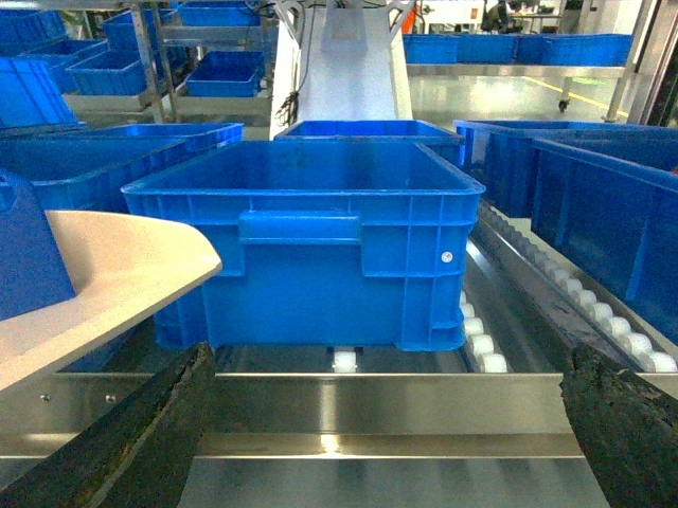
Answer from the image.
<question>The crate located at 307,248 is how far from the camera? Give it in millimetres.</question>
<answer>380</answer>
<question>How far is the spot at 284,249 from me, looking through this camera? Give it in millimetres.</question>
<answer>381</answer>
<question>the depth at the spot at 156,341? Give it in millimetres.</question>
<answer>429</answer>
